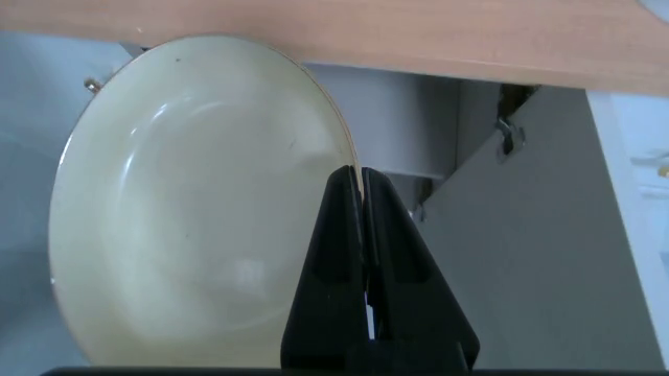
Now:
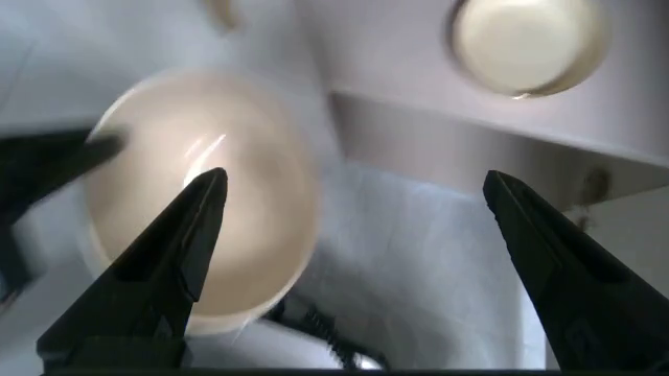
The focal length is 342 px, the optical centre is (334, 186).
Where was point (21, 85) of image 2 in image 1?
[12, 175]
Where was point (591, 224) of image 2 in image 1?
[425, 214]
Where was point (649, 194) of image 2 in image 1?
[437, 192]
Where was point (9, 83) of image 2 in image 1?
[5, 175]
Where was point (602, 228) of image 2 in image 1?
[427, 216]
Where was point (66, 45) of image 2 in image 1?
[47, 145]
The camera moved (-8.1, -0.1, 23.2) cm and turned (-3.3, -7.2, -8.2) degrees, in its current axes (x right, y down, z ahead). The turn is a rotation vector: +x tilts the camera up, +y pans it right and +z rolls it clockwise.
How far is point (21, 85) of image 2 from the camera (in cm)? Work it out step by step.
Same point in image 1: (12, 175)
Lens distortion: small
Without the rotation = (12, 175) rotated by (3.3, 7.2, 8.2) degrees = (88, 119)
Parallax in x = 88 − 21 = 67 px
Pixels from centre = 88 − 334 = -246 px
Depth = (focal length × move right − pixels from centre × move ahead) ÷ parallax = (342 × (-8.1) − (-246) × 23.2) ÷ 67 = (-2770.2 − (-5707.2)) ÷ 67 = 2937 ÷ 67 = 43.8 cm
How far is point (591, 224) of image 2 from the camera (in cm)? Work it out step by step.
Same point in image 1: (425, 214)
Lens distortion: small
Without the rotation = (425, 214) rotated by (3.3, 7.2, 8.2) degrees = (468, 211)
Parallax in x = 468 − 591 = -123 px
Pixels from centre = 468 − 334 = 134 px
Depth = (focal length × move right − pixels from centre × move ahead) ÷ parallax = (342 × (-8.1) − 134 × 23.2) ÷ (-123) = (-2770.2 − 3108.8) ÷ (-123) = -5879 ÷ (-123) = 47.8 cm
